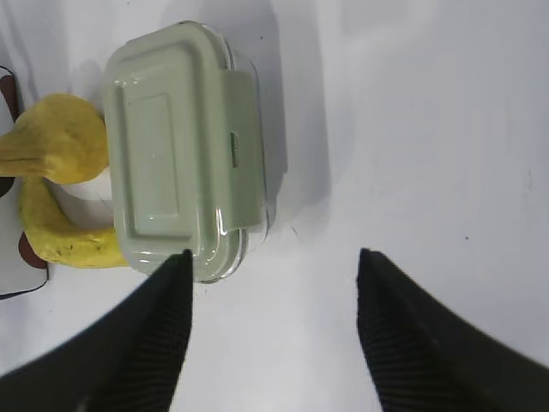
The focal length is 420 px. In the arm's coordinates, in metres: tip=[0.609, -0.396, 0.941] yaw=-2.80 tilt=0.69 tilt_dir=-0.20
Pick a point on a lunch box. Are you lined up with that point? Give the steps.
Lunch box: pixel (185, 146)
Going straight down, the gripper lands at: (403, 219)
Gap right in the picture: about -0.101 m
Gap up in the picture: about 0.040 m
Picture right, in the arm's axes = (cos(yaw), sin(yaw)) = (cos(-2.80), sin(-2.80)) = (-0.942, -0.335)
Picture up, in the arm's axes = (-sin(yaw), cos(yaw)) = (0.335, -0.942)
Move = gap right * picture right + gap up * picture up = -0.101 * (-0.942, -0.335) + 0.040 * (0.335, -0.942) = (0.109, -0.004) m
Goal = tip + move = (0.609, -0.396) + (0.109, -0.004) = (0.718, -0.400) m
Length of the move = sqrt(0.109^2 + (-0.004)^2) = 0.109 m
Lined up (within 0.02 m)? 0.109 >= 0.02, so no
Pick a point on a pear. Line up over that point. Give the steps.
Pear: pixel (56, 142)
Going straight down, the gripper lands at: (403, 219)
Gap right in the picture: about -0.250 m
Gap up in the picture: about 0.044 m
Picture right, in the arm's axes = (cos(yaw), sin(yaw)) = (cos(-2.80), sin(-2.80)) = (-0.942, -0.335)
Picture up, in the arm's axes = (-sin(yaw), cos(yaw)) = (0.335, -0.942)
Move = gap right * picture right + gap up * picture up = -0.250 * (-0.942, -0.335) + 0.044 * (0.335, -0.942) = (0.250, 0.042) m
Goal = tip + move = (0.609, -0.396) + (0.250, 0.042) = (0.859, -0.354) m
Length of the move = sqrt(0.250^2 + 0.042^2) = 0.254 m
Lined up to begin with (within 0.02 m)? 0.254 >= 0.02, so no
